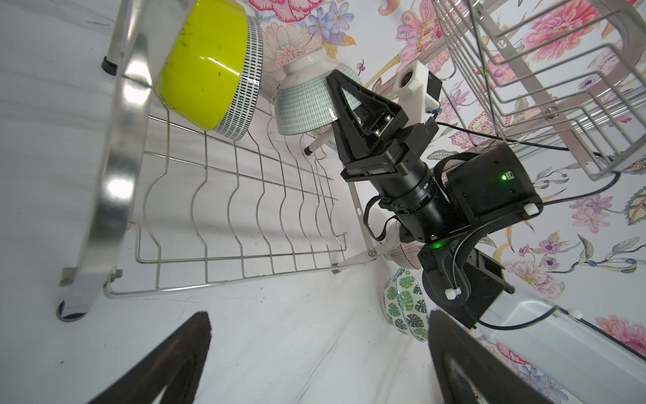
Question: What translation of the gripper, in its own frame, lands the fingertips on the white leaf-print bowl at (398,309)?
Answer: Right 142 mm, down 259 mm and forward 212 mm

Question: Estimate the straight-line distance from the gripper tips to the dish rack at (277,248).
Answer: 231 mm

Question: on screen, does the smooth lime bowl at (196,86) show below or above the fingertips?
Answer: Above

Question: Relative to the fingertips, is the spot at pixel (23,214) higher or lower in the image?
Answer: Higher

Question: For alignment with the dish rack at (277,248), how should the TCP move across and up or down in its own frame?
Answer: Left 57 mm and down 115 mm

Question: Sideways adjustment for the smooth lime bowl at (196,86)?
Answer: Left 97 mm

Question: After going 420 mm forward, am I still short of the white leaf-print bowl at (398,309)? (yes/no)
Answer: No

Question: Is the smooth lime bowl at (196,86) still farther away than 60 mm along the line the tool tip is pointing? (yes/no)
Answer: Yes

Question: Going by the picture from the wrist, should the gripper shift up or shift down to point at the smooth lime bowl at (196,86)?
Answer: Up

